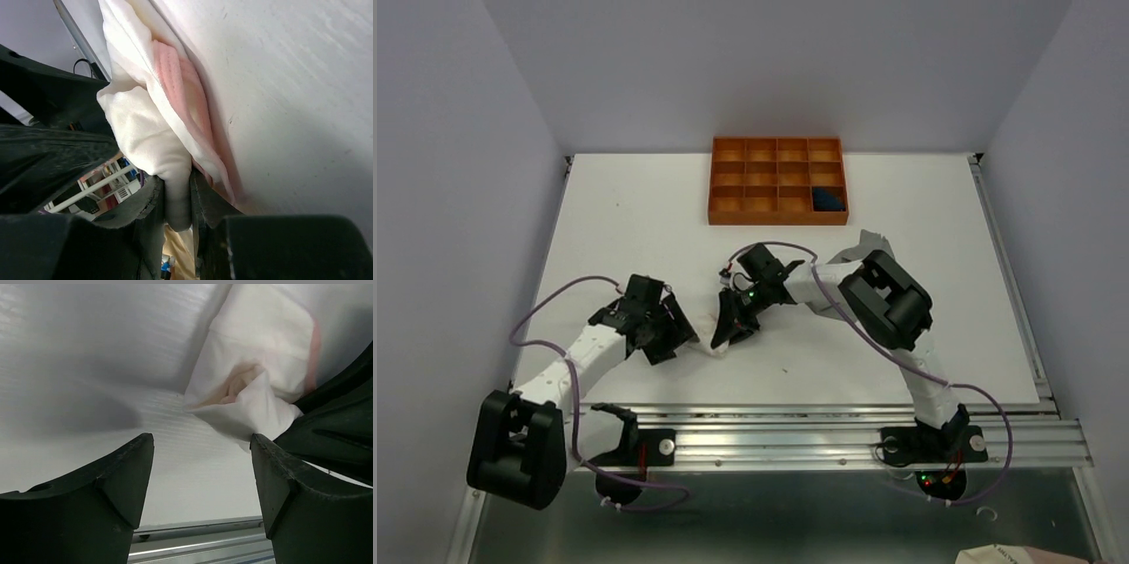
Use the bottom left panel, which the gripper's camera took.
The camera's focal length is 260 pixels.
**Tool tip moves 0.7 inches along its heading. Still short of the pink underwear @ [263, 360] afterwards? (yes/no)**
yes

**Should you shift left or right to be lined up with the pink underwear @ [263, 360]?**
right

